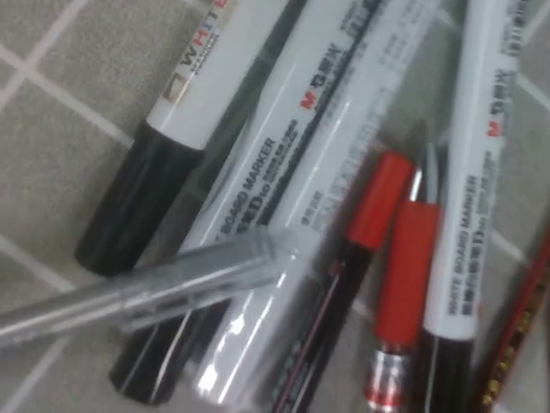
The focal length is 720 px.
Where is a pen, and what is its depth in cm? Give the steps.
Position in the image: (415, 226)
Edge pixels: (386, 274), (426, 281)
Span in pixels = √((426 − 386)² + (281 − 274)²) = 41 px
True span ≈ 1.1 cm
Depth = focal length × true span / span in pixels = 720 × 1.1 / 41 = 19.3 cm
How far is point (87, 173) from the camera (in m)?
0.195
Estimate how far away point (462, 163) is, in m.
0.194
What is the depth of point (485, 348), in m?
0.220
